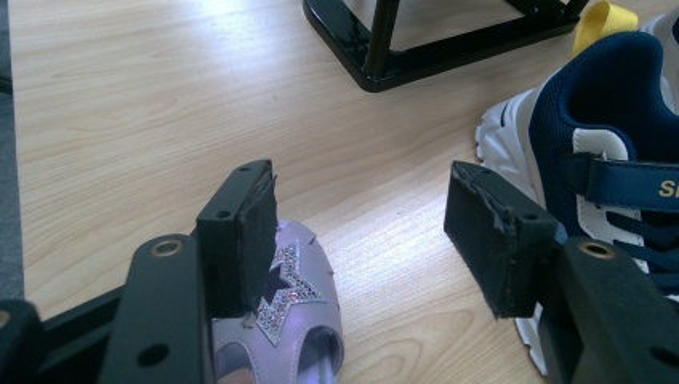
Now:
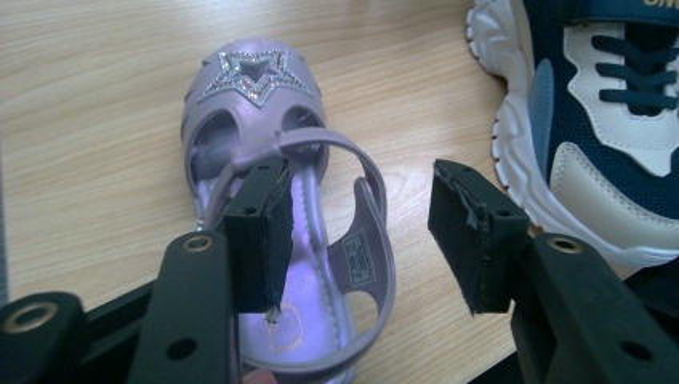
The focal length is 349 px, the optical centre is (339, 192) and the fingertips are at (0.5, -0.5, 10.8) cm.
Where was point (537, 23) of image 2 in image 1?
[547, 180]
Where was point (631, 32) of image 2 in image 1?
[648, 214]
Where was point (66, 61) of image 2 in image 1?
[89, 236]
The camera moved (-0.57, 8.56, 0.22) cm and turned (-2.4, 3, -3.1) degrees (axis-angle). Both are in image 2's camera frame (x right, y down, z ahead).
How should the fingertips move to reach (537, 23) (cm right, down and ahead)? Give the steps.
Same point in image 1: (547, 180)
Lens distortion: small
Corrected for the turn = (547, 180) rotated by (2.4, -3, 3.1) degrees = (524, 176)
Parallax in y = 176 - 23 = 153 px
Pixels from centre = 176 - 192 = -16 px
Depth = (focal length * move down - pixels from centre * move ahead) / parallax = (349 * 8.56 - (-16) * 0.22) / 153 = (2987.44 - (-3.52)) / 153 = 2990.96 / 153 = 19.5 cm
Right of the camera ~ 11.2 cm
Down from the camera ~ -9.6 cm
Offset = (right, down, depth) - fingertips = (11.2, -9.6, 19.5) - (0.5, -0.5, 10.8) = (10.7, -9.1, 8.7) cm
If I closed now, would that point be between the fingertips? no
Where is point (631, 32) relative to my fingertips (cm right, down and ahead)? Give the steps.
Same point in image 1: (648, 214)
Lens distortion: small
Corrected for the turn = (648, 214) rotated by (2.4, -3, 3.1) degrees = (615, 214)
Parallax in y = 214 - 32 = 182 px
Pixels from centre = 214 - 192 = 22 px
Depth = (focal length * move down - pixels from centre * move ahead) / parallax = (349 * 8.56 - 22 * 0.22) / 182 = (2987.44 - 4.84) / 182 = 2982.6 / 182 = 16.4 cm
Right of the camera ~ 13.9 cm
Down from the camera ~ -7.6 cm
Offset = (right, down, depth) - fingertips = (13.9, -7.6, 16.4) - (0.5, -0.5, 10.8) = (13.4, -7.1, 5.6) cm
If I closed now, would that point be between the fingertips? no
